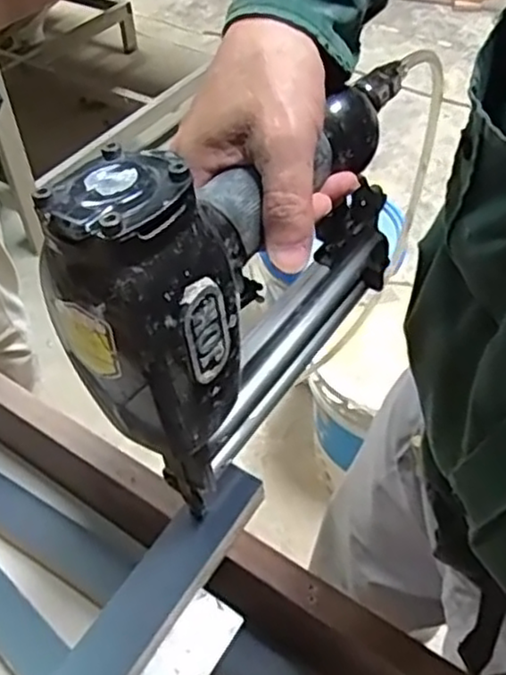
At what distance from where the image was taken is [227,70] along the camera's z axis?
0.984 ft

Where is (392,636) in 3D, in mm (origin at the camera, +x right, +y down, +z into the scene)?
(70, 148, 378)

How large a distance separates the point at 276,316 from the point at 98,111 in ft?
6.97

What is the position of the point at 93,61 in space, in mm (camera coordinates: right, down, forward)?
(-593, -1023, 2417)

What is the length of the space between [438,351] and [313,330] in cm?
7.4

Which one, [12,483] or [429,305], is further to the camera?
[12,483]

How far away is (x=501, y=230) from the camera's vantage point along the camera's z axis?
0.976ft

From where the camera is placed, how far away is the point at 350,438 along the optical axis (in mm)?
1148

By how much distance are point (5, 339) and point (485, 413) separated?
3.260ft

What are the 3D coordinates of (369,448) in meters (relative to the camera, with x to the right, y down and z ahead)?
(0.114, 0.106, 0.708)

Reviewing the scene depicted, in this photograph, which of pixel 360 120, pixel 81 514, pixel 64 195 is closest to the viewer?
pixel 64 195

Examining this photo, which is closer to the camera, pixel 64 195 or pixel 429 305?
pixel 64 195

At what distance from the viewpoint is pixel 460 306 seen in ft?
1.32

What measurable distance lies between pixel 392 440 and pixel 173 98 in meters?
1.67

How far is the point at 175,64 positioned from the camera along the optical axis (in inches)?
96.58

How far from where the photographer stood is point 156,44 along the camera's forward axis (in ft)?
8.50

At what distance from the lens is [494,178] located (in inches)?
11.24

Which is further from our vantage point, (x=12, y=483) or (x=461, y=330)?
(x=12, y=483)

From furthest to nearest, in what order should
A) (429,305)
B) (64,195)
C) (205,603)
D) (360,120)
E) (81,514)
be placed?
(81,514), (429,305), (205,603), (360,120), (64,195)

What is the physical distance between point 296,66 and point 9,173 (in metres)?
1.59

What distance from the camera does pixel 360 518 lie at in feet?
2.34

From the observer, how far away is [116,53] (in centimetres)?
249.3

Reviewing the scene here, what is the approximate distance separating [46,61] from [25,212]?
74.6 centimetres
